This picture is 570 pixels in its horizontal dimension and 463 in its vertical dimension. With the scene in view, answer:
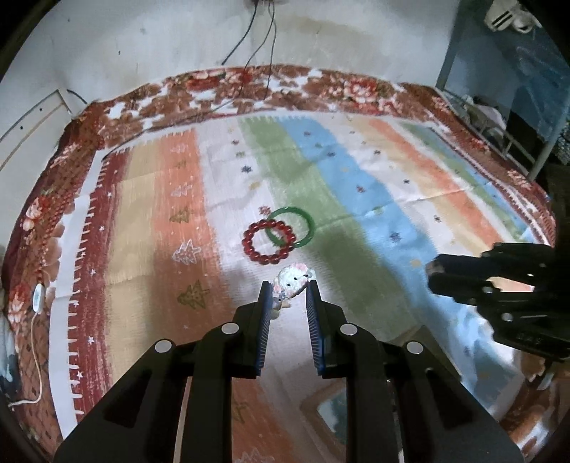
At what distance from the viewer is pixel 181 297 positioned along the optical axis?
9.43 inches

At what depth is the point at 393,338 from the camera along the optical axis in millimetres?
234

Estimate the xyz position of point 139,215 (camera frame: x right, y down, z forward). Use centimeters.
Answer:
(-25.5, -3.4, 31.1)

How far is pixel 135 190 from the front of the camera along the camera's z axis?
1.129ft

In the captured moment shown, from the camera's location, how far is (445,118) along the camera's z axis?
2.713ft

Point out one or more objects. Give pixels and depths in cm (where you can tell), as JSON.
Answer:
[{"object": "red bead bracelet", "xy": [268, 242]}, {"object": "white charm", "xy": [291, 280], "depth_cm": 12.9}, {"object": "green jade bangle", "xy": [306, 228]}]

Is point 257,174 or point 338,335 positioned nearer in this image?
point 338,335

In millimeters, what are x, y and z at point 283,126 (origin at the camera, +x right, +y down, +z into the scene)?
(-13, -291, 536)

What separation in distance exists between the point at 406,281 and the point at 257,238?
0.761 feet

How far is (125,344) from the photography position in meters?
0.186

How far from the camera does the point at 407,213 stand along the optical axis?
38.0cm

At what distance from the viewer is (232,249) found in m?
0.293

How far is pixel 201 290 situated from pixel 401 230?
0.334 meters

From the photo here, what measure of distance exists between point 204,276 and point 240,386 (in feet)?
0.466

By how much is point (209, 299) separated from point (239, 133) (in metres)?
0.413

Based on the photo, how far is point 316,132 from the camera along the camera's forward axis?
21.23 inches

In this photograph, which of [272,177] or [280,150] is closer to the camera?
[272,177]
